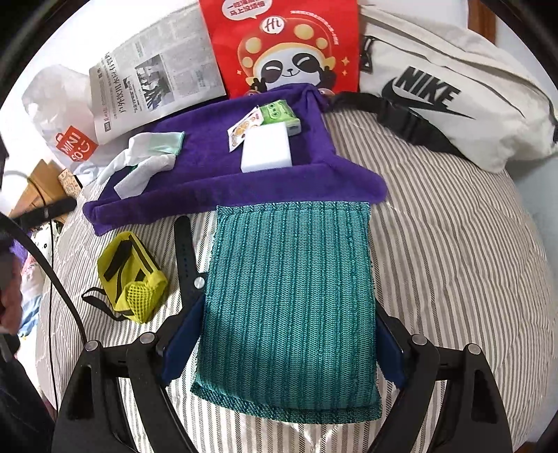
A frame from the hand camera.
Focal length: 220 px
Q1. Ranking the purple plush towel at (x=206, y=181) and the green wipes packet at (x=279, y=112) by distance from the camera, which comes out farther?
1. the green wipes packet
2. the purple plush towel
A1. 1

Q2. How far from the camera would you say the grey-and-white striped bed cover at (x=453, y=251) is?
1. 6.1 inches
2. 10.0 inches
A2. 1

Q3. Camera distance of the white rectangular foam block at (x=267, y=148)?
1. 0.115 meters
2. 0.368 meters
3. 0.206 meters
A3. 3

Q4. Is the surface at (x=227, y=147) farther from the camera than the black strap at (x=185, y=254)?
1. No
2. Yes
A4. 2

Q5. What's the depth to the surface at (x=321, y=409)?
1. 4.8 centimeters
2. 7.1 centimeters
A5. 2

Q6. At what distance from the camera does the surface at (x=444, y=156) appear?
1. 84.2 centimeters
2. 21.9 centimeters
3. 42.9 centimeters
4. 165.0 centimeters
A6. 2

